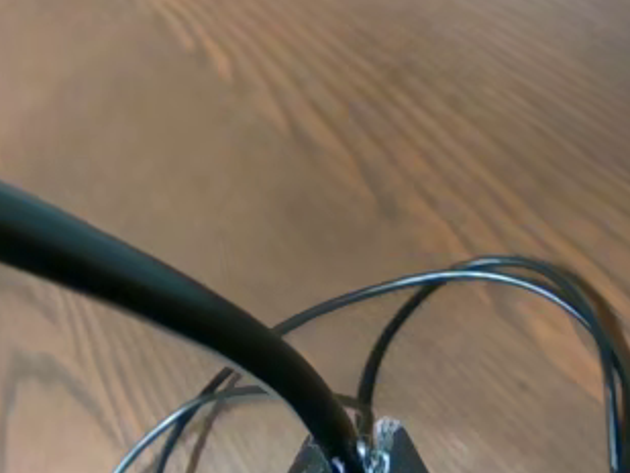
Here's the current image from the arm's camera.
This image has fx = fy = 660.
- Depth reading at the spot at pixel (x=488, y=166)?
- 13.5 inches
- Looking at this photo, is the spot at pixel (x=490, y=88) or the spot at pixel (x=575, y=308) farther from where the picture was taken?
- the spot at pixel (x=490, y=88)
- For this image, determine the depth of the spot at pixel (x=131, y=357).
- 14.5 inches
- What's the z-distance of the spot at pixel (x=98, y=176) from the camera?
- 18.3 inches
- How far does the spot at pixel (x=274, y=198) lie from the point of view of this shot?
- 15.3 inches
